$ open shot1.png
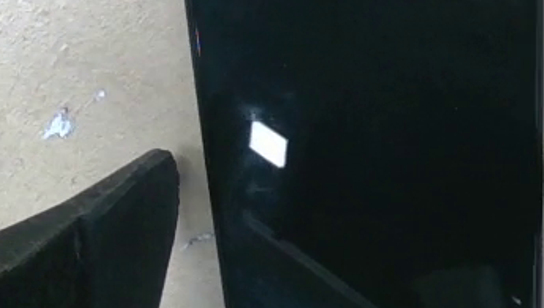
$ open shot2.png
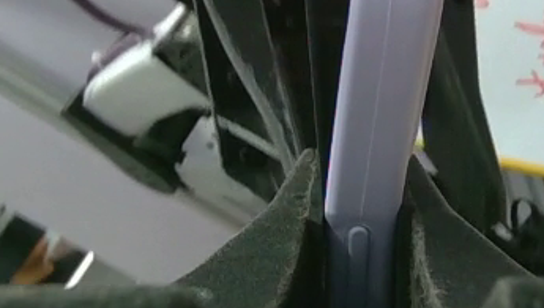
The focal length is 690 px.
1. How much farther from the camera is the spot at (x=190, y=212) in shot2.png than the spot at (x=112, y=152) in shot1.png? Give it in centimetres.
89.9 centimetres.
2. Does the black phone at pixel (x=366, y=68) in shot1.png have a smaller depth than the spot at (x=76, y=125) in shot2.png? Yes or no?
Yes.
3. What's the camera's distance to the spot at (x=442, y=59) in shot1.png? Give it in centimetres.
13.9 centimetres.
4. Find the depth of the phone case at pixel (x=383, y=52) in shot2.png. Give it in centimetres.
9.2 centimetres.
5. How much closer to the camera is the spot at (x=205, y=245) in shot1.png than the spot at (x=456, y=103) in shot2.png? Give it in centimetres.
4.7 centimetres.
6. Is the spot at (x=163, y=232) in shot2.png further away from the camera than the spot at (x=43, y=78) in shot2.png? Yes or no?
Yes.
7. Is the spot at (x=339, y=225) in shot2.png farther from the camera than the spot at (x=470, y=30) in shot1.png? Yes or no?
No.
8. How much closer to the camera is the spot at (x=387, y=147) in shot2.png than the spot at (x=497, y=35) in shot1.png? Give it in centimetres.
3.9 centimetres.
